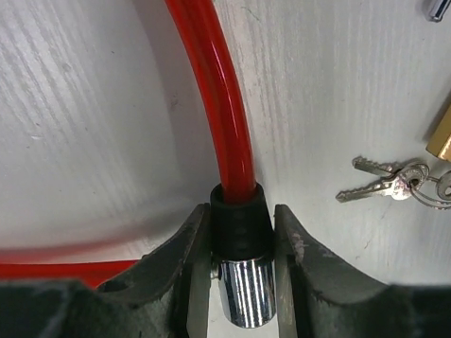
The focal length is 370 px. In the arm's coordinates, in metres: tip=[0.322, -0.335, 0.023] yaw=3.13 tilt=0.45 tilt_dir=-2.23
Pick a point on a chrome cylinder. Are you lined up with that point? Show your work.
Chrome cylinder: pixel (246, 280)
Spot straight below the gripper: (243, 211)
Gap right in the picture ~ -0.005 m
Gap up in the picture ~ -0.015 m
Picture right, in the arm's axes = (cos(yaw), sin(yaw)) = (cos(3.13), sin(3.13)) = (-1.000, 0.012)
Picture up, in the arm's axes = (-sin(yaw), cos(yaw)) = (-0.012, -1.000)
Move = gap right * picture right + gap up * picture up = -0.005 * (-1.000, 0.012) + (-0.015) * (-0.012, -1.000) = (0.005, 0.015) m
New position = tip + move = (0.322, -0.335) + (0.005, 0.015) = (0.327, -0.320) m
Distance to move = sqrt(0.005**2 + 0.015**2) = 0.016 m
Lined up (within 0.02 m)? 0.016 < 0.02, so yes
